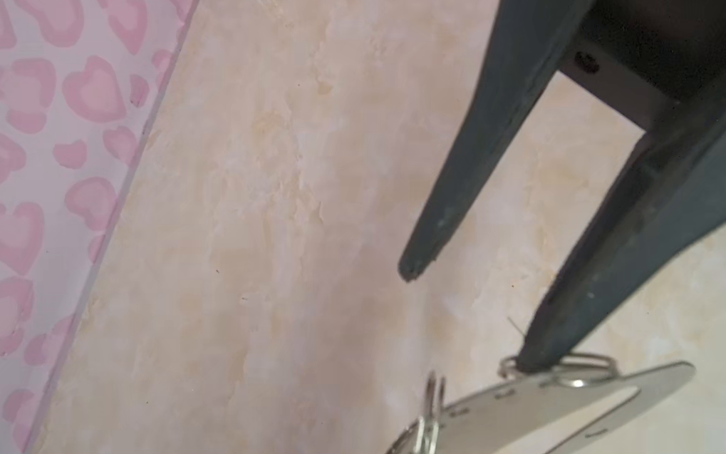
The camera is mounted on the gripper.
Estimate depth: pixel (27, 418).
22.0 in.
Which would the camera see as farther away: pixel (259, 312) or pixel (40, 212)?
Pixel (40, 212).
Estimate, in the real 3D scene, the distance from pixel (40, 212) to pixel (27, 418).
8.1 in.
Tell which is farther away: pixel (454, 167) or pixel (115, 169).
Pixel (115, 169).
